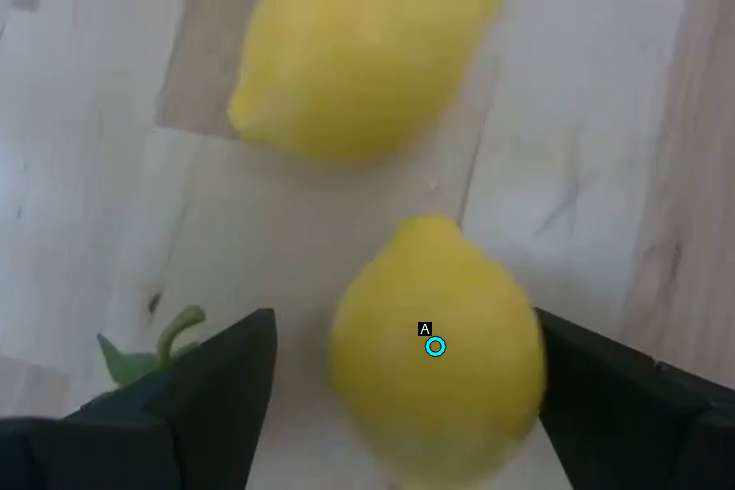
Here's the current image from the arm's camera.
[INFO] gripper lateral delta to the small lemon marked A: right 5 mm
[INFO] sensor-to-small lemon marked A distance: 82 mm
